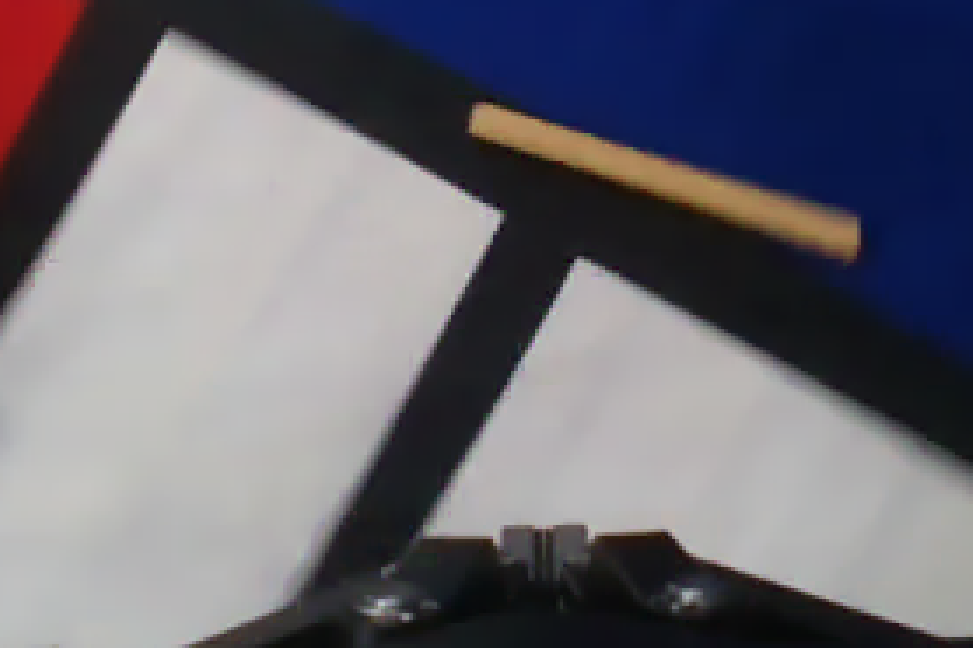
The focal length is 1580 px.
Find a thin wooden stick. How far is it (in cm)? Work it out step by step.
Position in the image: (747, 204)
Edge pixels: (473, 113), (858, 241)
Size in the image = √((858 - 473)² + (241 - 113)²) = 406 px
Real size ≈ 10.2 cm
Depth = focal length · real size / size in the image = 1580 · 10.2 / 406 = 39.7 cm
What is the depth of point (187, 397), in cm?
39.8
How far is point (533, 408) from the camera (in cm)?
39.8
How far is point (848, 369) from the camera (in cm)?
39.9
